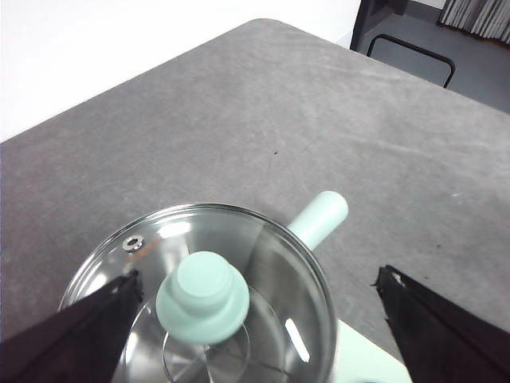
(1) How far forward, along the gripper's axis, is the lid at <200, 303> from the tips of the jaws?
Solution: 4.0 cm
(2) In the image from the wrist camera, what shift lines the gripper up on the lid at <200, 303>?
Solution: left by 3.0 cm, down by 4.1 cm
